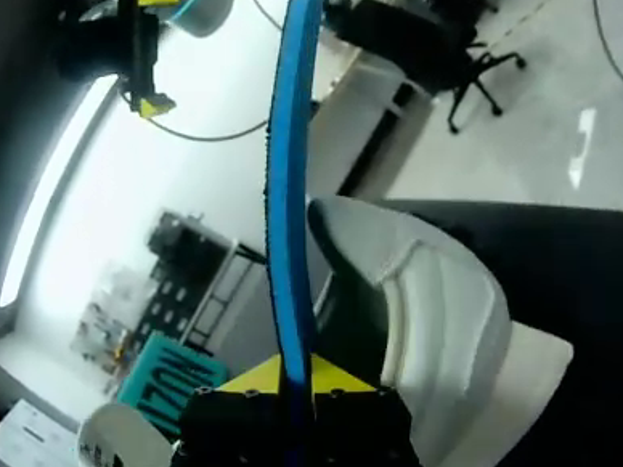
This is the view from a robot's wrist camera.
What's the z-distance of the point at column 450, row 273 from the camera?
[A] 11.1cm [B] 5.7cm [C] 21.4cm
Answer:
A
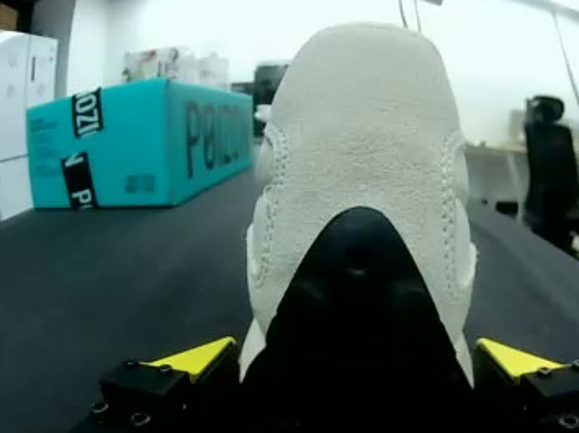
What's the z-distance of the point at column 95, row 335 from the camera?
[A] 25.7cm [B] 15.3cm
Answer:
B
